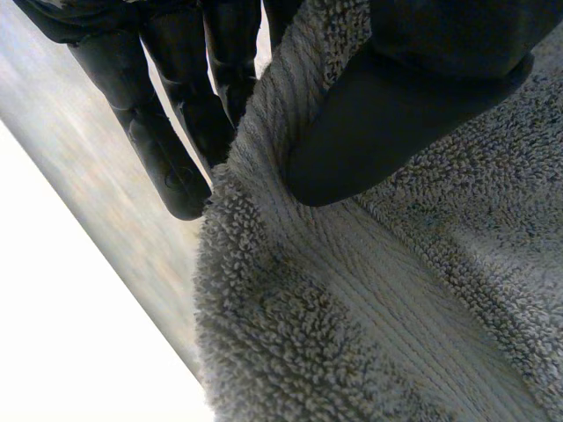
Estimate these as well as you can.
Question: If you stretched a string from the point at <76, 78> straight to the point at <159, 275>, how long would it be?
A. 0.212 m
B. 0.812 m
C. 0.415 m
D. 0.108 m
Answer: C. 0.415 m

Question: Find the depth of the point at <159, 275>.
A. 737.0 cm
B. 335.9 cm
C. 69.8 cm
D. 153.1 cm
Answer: C. 69.8 cm

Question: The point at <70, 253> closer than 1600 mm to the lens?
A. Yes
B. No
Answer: A. Yes

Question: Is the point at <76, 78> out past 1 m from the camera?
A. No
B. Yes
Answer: A. No

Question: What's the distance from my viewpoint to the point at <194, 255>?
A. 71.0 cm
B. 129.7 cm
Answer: A. 71.0 cm

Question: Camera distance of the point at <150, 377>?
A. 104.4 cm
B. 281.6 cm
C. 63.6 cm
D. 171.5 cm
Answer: C. 63.6 cm

